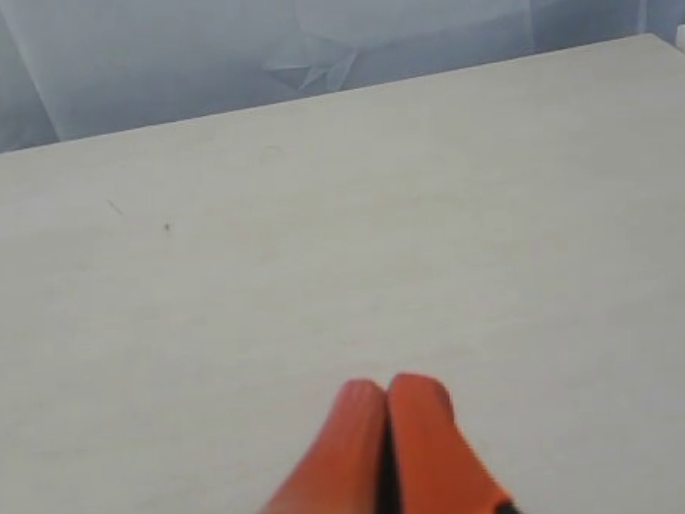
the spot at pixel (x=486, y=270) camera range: 0.43 meters
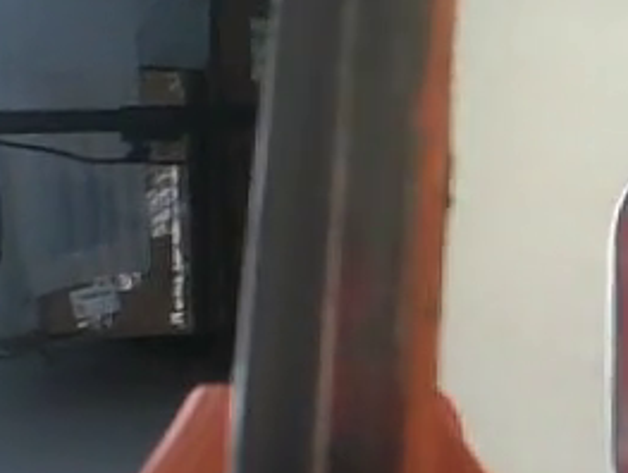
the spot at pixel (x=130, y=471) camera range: 1.71 meters
